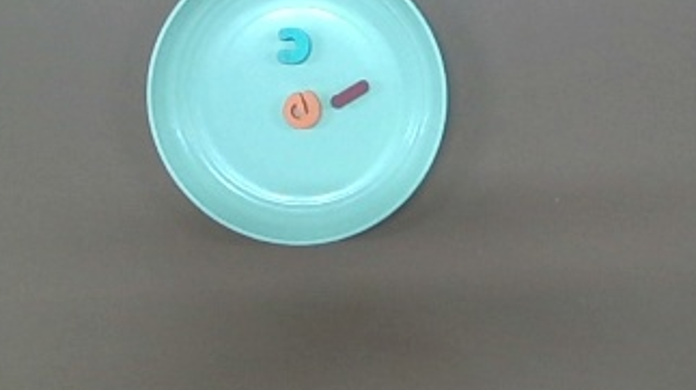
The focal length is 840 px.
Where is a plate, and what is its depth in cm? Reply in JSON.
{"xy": [287, 169], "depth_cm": 57.2}
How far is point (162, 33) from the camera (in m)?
0.55
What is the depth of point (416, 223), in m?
0.59
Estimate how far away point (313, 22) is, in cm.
56.3
